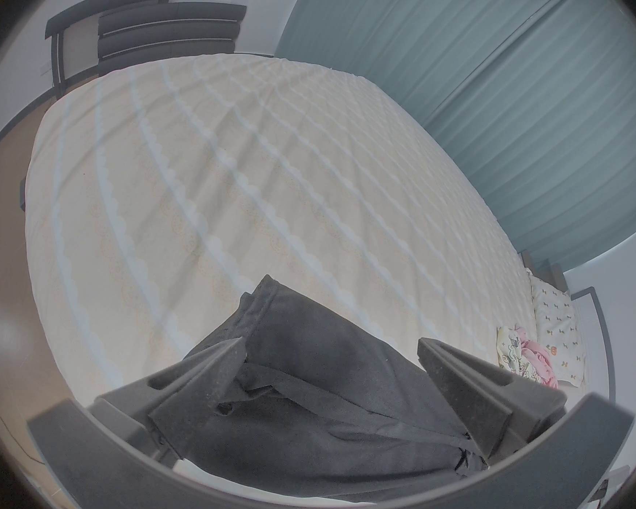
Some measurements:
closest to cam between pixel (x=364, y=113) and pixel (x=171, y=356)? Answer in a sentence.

Comparing pixel (x=364, y=113) with pixel (x=171, y=356), the nearer to the camera is pixel (x=171, y=356).

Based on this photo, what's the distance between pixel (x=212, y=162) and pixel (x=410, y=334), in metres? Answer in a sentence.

Pixel (x=212, y=162) and pixel (x=410, y=334) are 0.357 m apart.

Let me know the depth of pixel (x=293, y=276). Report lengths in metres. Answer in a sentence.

The camera sees pixel (x=293, y=276) at a depth of 0.205 m.

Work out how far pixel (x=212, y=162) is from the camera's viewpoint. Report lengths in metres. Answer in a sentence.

Pixel (x=212, y=162) is at a depth of 0.215 m.

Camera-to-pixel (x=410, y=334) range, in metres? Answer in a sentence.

Pixel (x=410, y=334) is at a depth of 0.239 m.

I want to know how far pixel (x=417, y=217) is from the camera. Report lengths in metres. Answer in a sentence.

The picture puts pixel (x=417, y=217) at a depth of 0.366 m.

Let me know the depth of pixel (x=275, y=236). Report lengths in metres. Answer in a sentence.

Along the camera's viewing axis, pixel (x=275, y=236) is 0.215 m out.

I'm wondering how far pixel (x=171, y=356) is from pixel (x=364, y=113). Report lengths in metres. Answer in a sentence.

Taking depth into account, pixel (x=364, y=113) and pixel (x=171, y=356) are 0.726 m apart.

